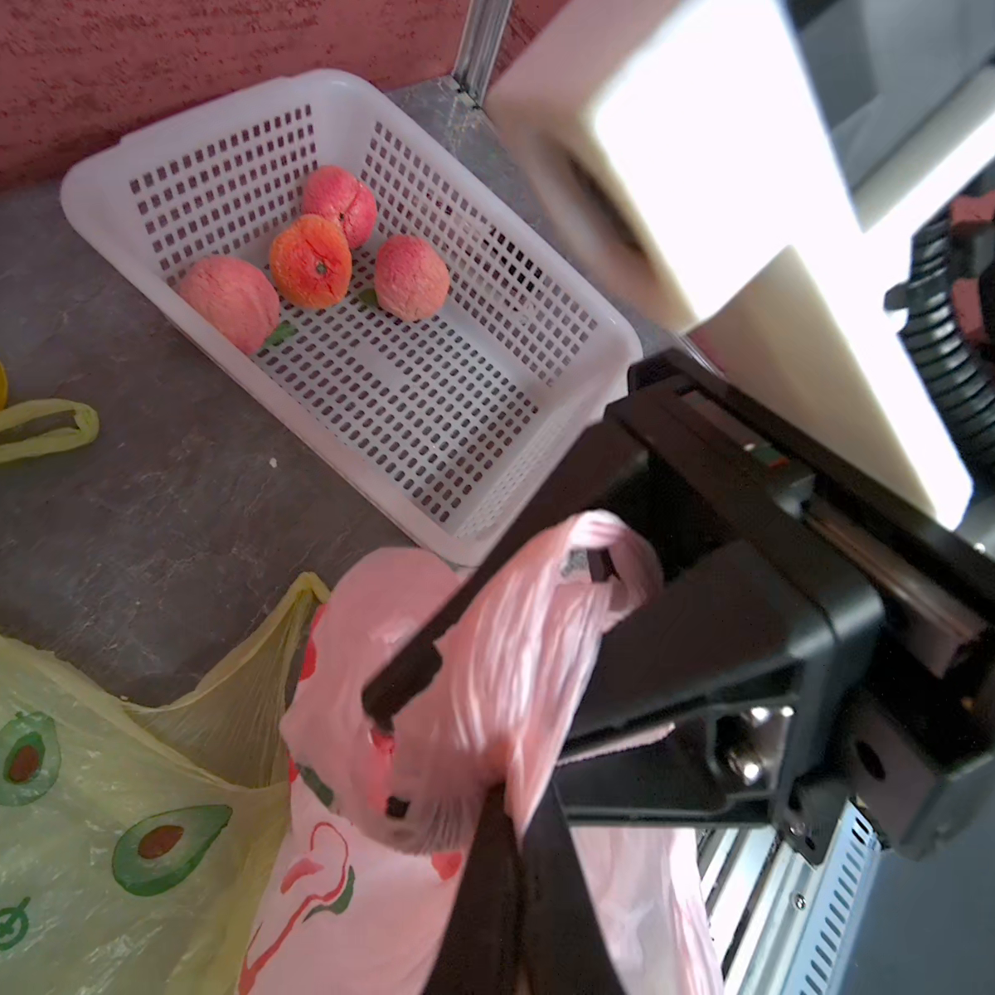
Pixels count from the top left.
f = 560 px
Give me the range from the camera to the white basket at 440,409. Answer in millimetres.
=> 493 mm
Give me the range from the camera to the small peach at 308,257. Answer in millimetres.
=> 433 mm
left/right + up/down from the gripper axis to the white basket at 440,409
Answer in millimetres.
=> left by 70 mm, then down by 73 mm
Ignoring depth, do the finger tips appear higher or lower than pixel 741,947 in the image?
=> higher
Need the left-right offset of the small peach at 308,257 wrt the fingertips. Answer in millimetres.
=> left by 165 mm
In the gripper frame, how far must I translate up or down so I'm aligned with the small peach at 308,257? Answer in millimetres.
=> up by 45 mm
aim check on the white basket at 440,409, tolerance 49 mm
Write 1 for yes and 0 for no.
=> 0
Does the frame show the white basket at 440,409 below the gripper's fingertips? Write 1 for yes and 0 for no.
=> 0
